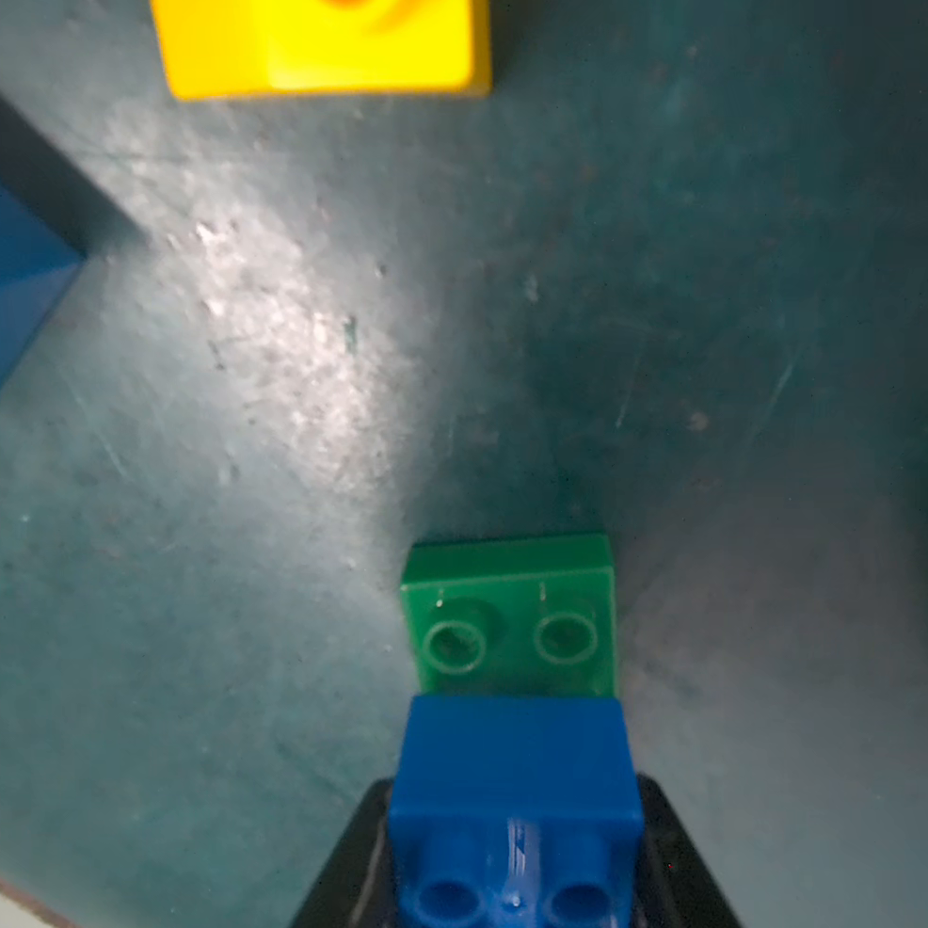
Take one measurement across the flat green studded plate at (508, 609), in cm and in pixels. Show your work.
Real span ≈ 3.1 cm
Opposite edges: (405, 620), (614, 614)
Span in pixels = √((614 − 405)² + (620 − 614)²) = 209 px
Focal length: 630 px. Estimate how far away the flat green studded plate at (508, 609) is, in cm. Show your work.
Distance = focal length × real span / span in pixels = 630 × 3.1 / 209 = 9.3 cm
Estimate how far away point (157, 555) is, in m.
0.105
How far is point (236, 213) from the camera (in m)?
0.083
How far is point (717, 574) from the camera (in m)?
0.104
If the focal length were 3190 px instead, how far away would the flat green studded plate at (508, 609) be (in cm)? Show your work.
Distance = focal length × real span / span in pixels = 3190 × 3.1 / 209 = 47.3 cm
